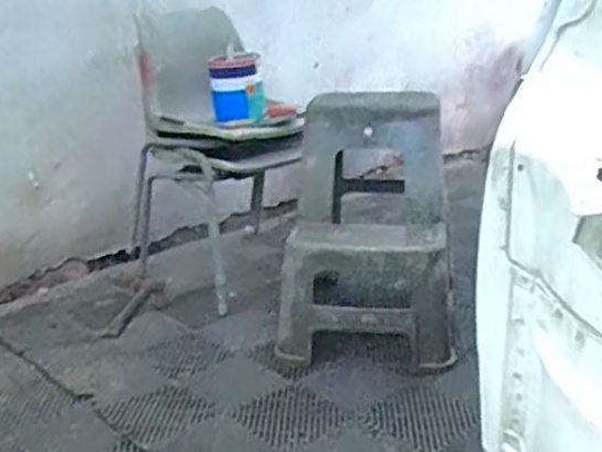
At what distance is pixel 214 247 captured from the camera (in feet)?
7.216

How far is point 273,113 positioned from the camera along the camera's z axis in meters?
1.963

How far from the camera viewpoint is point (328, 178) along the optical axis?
5.823ft

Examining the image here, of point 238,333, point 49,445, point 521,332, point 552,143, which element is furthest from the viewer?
point 238,333

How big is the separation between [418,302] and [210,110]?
0.803 metres

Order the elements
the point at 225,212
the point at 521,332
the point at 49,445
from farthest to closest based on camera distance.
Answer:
the point at 225,212 > the point at 49,445 > the point at 521,332

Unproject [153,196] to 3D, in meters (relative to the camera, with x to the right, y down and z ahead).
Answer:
(-0.425, -0.085, 2.135)

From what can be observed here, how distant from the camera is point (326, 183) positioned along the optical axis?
1774mm

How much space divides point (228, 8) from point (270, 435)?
138.6 centimetres

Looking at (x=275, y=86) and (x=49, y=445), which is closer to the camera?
(x=49, y=445)

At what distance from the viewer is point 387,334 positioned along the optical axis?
1.685m

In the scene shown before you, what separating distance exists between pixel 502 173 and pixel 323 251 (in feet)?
3.624

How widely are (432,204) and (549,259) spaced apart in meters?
1.206

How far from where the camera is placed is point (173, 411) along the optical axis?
5.084 feet

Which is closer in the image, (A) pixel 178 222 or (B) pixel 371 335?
(B) pixel 371 335

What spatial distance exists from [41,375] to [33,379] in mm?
18

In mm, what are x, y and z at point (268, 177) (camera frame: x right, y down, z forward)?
(-106, -159, 2440)

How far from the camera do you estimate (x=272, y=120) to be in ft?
6.321

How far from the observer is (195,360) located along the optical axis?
176.9 centimetres

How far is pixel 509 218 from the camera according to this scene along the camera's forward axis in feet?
1.904

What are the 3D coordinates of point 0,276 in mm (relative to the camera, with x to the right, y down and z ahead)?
(-861, 145, 2133)

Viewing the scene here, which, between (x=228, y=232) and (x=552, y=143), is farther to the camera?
(x=228, y=232)

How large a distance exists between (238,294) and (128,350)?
39.6 centimetres
